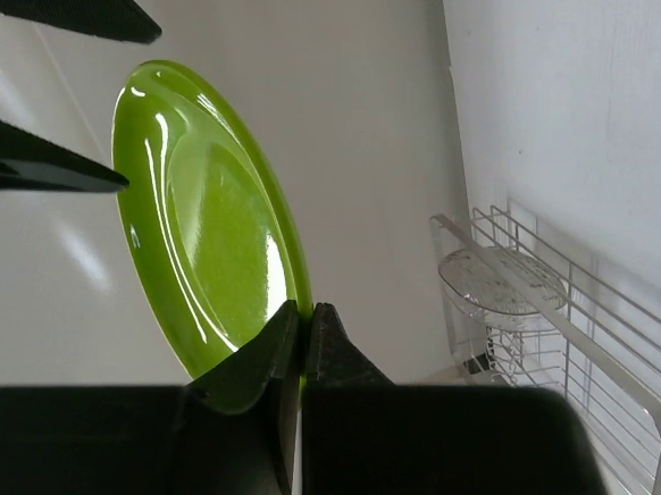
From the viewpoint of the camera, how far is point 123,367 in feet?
2.568

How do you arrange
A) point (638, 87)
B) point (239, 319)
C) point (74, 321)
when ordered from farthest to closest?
point (74, 321)
point (638, 87)
point (239, 319)

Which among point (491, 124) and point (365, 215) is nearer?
point (491, 124)

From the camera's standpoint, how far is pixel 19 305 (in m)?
0.693

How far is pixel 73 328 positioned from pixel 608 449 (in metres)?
0.823

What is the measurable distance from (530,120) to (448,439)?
565 mm

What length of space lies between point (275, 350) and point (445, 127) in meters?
0.695

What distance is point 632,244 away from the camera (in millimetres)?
430

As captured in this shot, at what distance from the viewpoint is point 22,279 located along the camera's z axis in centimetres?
67.7

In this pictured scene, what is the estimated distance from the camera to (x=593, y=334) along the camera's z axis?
537mm

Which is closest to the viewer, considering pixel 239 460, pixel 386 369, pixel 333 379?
pixel 239 460

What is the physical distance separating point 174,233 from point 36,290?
60.8 cm

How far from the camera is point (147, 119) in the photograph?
19.8cm

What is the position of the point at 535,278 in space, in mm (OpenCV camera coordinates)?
(247, 38, 536)

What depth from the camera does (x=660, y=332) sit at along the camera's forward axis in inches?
16.87

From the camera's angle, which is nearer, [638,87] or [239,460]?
[239,460]

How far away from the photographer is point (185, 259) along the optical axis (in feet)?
0.731

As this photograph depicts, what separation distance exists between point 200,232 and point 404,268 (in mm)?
652

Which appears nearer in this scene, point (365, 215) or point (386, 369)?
point (365, 215)

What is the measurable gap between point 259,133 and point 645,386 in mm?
577

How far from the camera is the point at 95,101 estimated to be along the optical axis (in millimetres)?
596

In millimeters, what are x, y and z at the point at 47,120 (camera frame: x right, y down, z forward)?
(-380, -170, 593)

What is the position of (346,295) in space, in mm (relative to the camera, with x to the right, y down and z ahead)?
(30, 89, 823)
